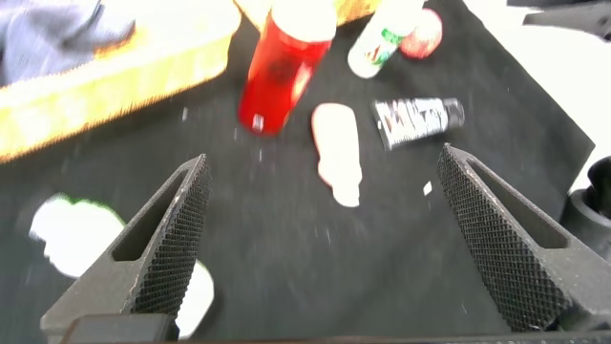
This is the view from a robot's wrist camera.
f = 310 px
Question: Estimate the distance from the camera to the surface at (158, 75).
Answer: Approx. 29cm

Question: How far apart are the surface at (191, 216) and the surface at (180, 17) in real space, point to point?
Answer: Approx. 34cm

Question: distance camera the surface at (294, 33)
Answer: Approx. 23cm

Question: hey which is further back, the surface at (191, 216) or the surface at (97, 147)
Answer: The surface at (97, 147)

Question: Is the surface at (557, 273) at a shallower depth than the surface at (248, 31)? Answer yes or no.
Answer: Yes

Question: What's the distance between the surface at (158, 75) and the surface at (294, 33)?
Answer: Approx. 14cm

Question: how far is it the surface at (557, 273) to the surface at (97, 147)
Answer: Approx. 32cm

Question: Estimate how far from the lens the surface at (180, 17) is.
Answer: Approx. 36cm

